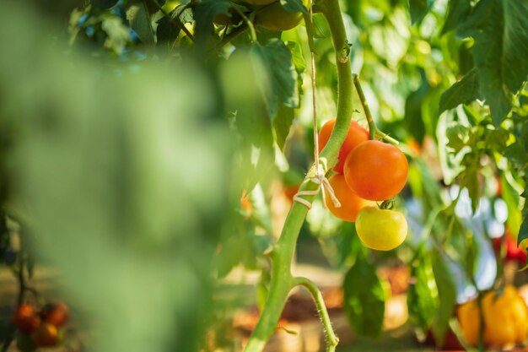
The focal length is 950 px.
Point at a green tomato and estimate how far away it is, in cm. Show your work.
Position in the image: (381, 228)
Opposite edges: (356, 221), (406, 235)
Apparent size = √((406 − 356)² + (235 − 221)²) = 52 px
True size ≈ 5.0 cm
Distance from the camera = focal length × true size / apparent size = 950 × 5.0 / 52 = 91.3 cm
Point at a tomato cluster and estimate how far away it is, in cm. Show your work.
Position in the image: (368, 186)
Opposite edges: (351, 121), (388, 250)
Apparent size = √((388 − 351)² + (250 − 121)²) = 134 px
True size ≈ 13.1 cm
Distance from the camera = focal length × true size / apparent size = 950 × 13.1 / 134 = 92.9 cm
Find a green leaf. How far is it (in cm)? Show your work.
Position in the image: (443, 295)
Opposite edges: (441, 344), (443, 255)
Apparent size = √((443 − 441)² + (344 − 255)²) = 89 px
True size ≈ 12.8 cm
Distance from the camera = focal length × true size / apparent size = 950 × 12.8 / 89 = 136.6 cm
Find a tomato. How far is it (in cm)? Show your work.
Position in the image: (376, 170)
Opposite edges: (344, 166), (406, 175)
Apparent size = √((406 − 344)² + (175 − 166)²) = 63 px
True size ≈ 6.1 cm
Distance from the camera = focal length × true size / apparent size = 950 × 6.1 / 63 = 92.0 cm
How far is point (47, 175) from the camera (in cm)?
47.3
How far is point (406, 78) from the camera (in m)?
1.91
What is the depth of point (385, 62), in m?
1.91
